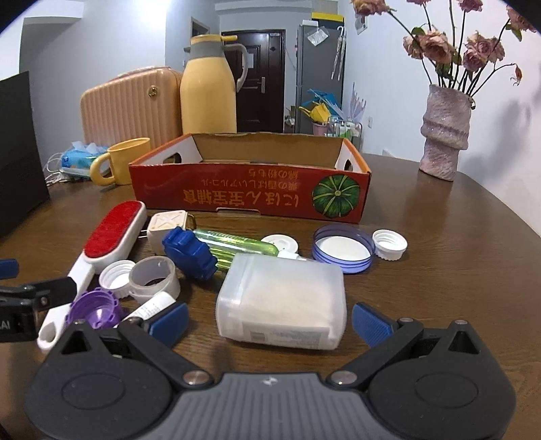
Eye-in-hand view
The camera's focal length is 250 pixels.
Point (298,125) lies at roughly 287.2 centimeters from the camera.
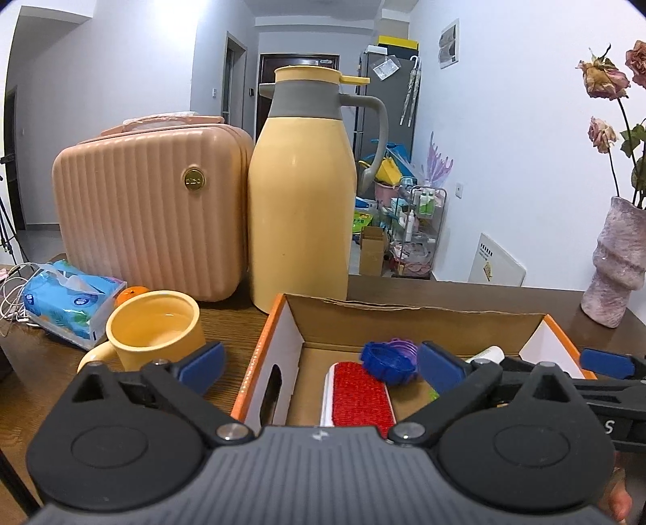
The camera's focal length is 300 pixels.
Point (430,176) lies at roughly 211.3 centimeters from the camera.
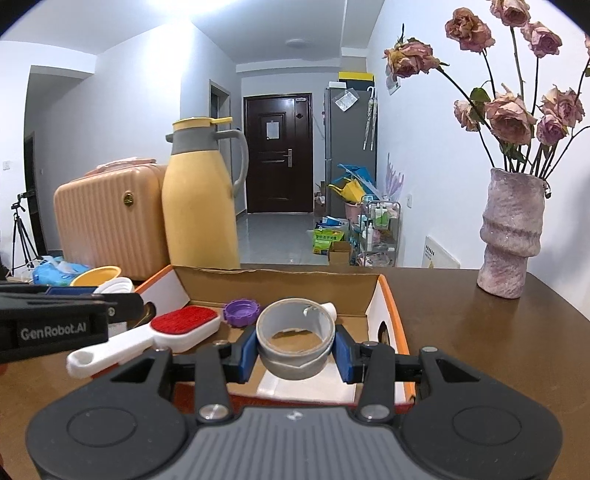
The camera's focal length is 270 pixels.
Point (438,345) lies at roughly 32.3 centimeters from the camera.
